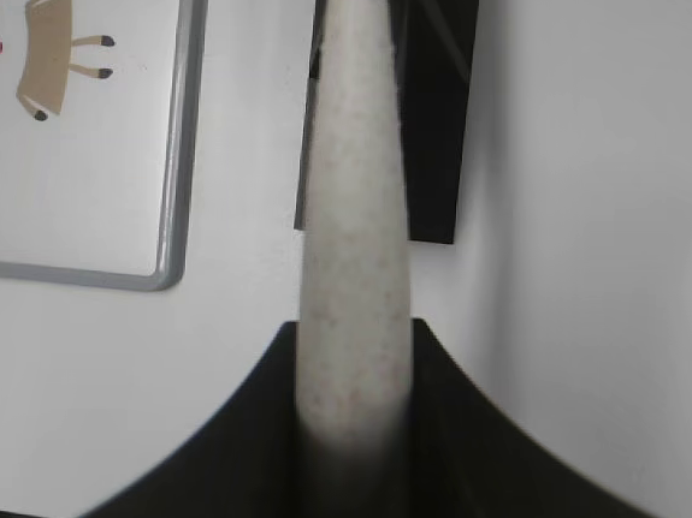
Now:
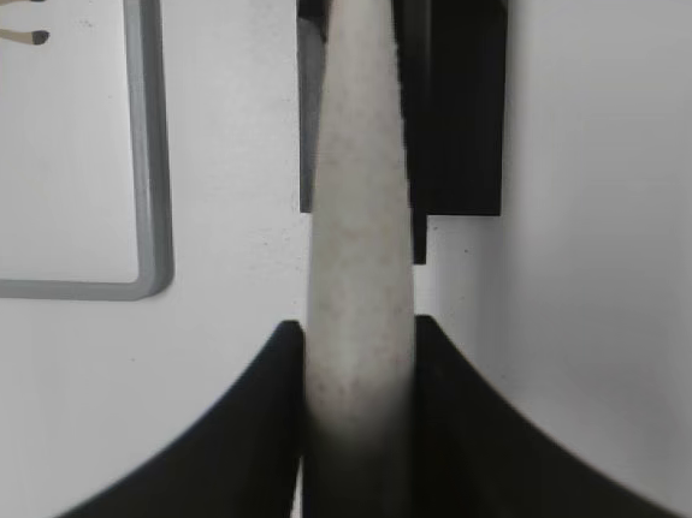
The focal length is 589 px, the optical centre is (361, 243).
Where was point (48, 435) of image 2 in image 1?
[53, 406]
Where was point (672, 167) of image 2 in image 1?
[590, 218]
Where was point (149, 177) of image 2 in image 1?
[176, 190]
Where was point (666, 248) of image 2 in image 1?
[584, 282]
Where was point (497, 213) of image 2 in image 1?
[451, 242]
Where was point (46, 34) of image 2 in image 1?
[110, 71]
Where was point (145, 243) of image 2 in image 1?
[164, 243]
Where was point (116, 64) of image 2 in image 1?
[162, 99]
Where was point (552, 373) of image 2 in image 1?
[491, 380]
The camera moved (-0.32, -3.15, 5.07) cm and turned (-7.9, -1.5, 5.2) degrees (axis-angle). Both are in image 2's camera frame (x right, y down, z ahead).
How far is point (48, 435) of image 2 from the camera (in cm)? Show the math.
Same point in image 1: (53, 406)
Lens distortion: small
With the camera's turn undone = (53, 406) rotated by (7.9, 1.5, -5.2) degrees = (93, 345)
Shift in y = 345 - 435 = -90 px
Pixels from centre = 345 - 243 = 102 px
Depth = (focal length · move down - pixels from centre · move ahead) / shift = (589 · (-3.15) - 102 · 5.07) / (-90) = (-1855.35 - 517.14) / (-90) = -2372.49 / (-90) = 26.4 cm
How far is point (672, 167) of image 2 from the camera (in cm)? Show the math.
Same point in image 1: (590, 218)
Lens distortion: small
With the camera's turn undone = (590, 218) rotated by (7.9, 1.5, -5.2) degrees = (605, 113)
Shift in x = 605 - 672 = -67 px
Pixels from centre = 605 - 361 = 244 px
Depth = (focal length · move right - pixels from centre · move ahead) / shift = (589 · (-0.32) - 244 · 5.07) / (-67) = (-188.48 - 1237.08) / (-67) = -1425.56 / (-67) = 21.3 cm
